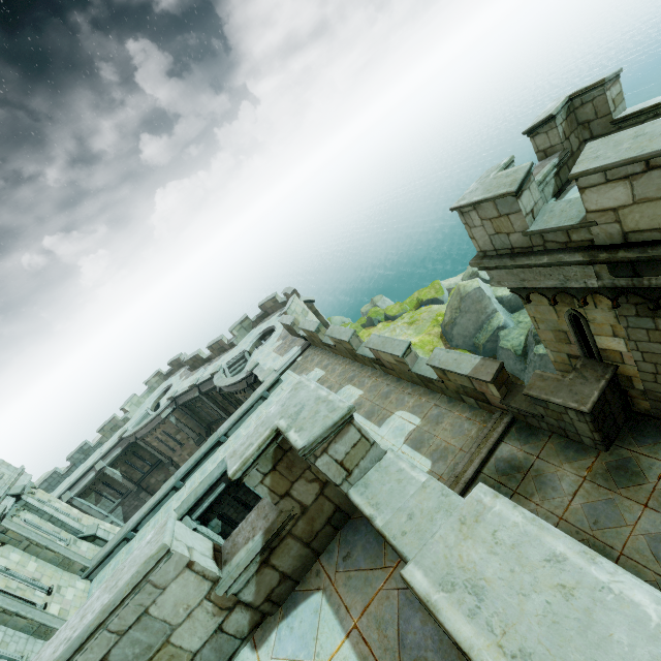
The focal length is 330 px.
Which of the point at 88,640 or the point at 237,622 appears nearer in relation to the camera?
the point at 88,640

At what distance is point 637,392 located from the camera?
6.93 meters

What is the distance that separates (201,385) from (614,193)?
30576 mm

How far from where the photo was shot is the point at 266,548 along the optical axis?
3643mm

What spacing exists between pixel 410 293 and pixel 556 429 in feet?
207

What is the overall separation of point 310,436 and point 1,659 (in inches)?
695

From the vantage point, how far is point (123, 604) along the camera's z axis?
3.11 metres

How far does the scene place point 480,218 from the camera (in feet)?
20.4

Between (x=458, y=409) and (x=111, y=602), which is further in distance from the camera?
(x=458, y=409)

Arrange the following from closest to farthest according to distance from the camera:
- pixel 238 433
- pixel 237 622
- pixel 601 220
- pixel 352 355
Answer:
pixel 237 622, pixel 601 220, pixel 352 355, pixel 238 433

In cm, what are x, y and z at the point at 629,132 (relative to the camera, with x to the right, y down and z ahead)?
(380, -252, 420)

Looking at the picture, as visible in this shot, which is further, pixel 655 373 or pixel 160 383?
pixel 160 383

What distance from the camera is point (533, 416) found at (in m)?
8.15

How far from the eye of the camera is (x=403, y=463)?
3.32m

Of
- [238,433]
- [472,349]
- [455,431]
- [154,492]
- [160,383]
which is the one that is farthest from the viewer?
[160,383]

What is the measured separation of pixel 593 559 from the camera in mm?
1387

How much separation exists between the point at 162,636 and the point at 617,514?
7.72 metres

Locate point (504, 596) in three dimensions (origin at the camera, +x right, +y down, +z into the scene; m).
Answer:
(0.75, 1.14, 1.42)

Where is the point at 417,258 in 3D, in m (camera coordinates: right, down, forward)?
(19.36, -15.92, 73.31)

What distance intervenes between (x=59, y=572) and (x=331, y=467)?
68.7 feet

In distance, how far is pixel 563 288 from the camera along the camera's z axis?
623 centimetres

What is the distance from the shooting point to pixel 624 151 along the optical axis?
161 inches

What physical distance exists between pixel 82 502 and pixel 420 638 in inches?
1569
